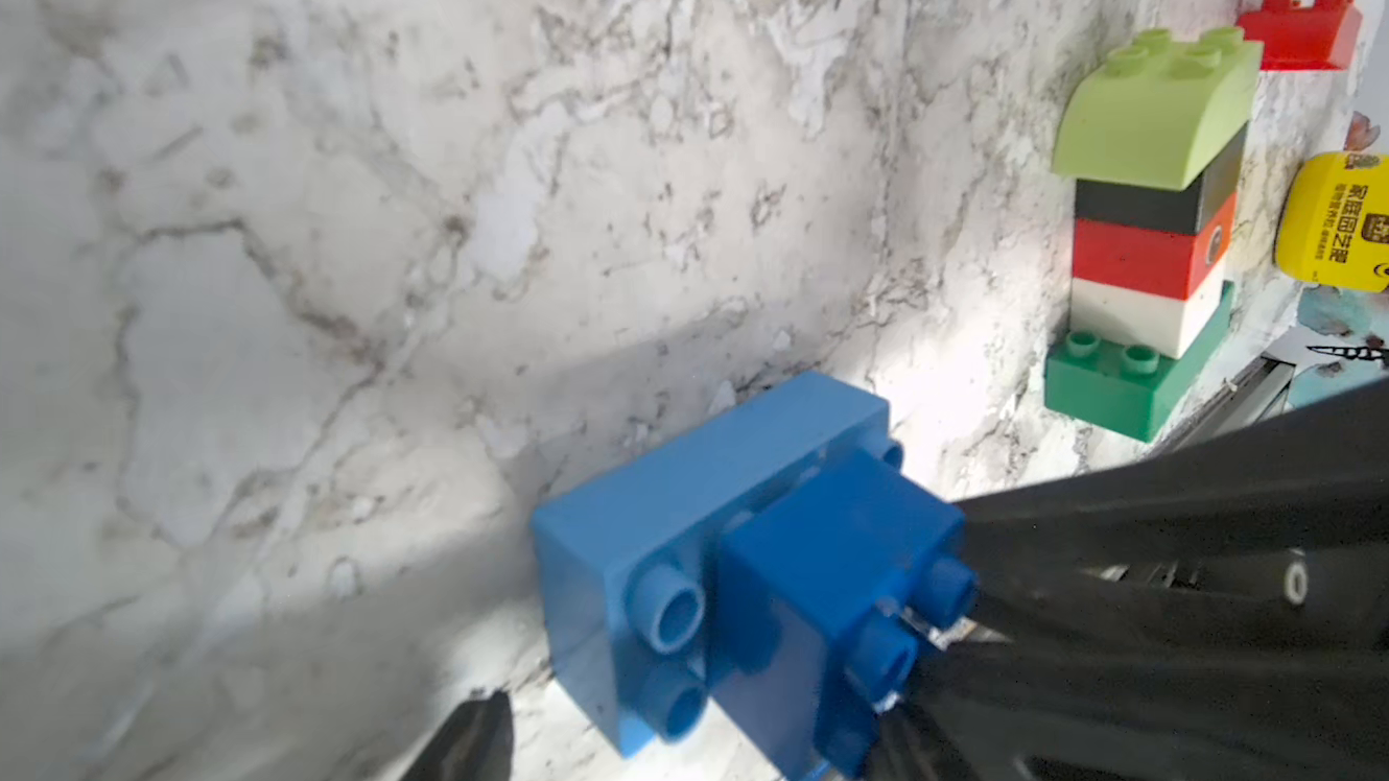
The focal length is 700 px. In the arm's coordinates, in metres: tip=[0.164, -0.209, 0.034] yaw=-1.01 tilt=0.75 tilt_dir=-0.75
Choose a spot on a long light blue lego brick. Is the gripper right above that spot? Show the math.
Long light blue lego brick: at (645, 549)
Where the gripper would land: (666, 716)
Offset right in the image: about 0.000 m
Offset up in the image: about 0.024 m
Image right, in the arm's axes = (cos(yaw), sin(yaw)) = (cos(-1.01), sin(-1.01)) = (0.532, -0.847)
Image up, in the arm's axes = (-sin(yaw), cos(yaw)) = (0.847, 0.532)
Move = offset right * image right + offset up * image up = 0.000 * (0.532, -0.847) + 0.024 * (0.847, 0.532) = (0.020, 0.013) m
Goal = tip + move = (0.164, -0.209) + (0.020, 0.013) = (0.184, -0.196) m
Distance to move = sqrt(0.020^2 + 0.013^2) = 0.024 m
Lined up (within 0.02 m)? 0.024 >= 0.02, so no
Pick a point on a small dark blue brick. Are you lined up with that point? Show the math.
Small dark blue brick: at (829, 605)
Where the gripper would land: (666, 716)
Offset right in the image: about 0.012 m
Offset up in the image: about 0.021 m
Image right, in the arm's axes = (cos(yaw), sin(yaw)) = (cos(-1.01), sin(-1.01)) = (0.532, -0.847)
Image up, in the arm's axes = (-sin(yaw), cos(yaw)) = (0.847, 0.532)
Move = offset right * image right + offset up * image up = 0.012 * (0.532, -0.847) + 0.021 * (0.847, 0.532) = (0.024, 0.001) m
Goal = tip + move = (0.164, -0.209) + (0.024, 0.001) = (0.188, -0.208) m
Distance to move = sqrt(0.024^2 + 0.001^2) = 0.024 m
Lined up (within 0.02 m)? 0.024 >= 0.02, so no
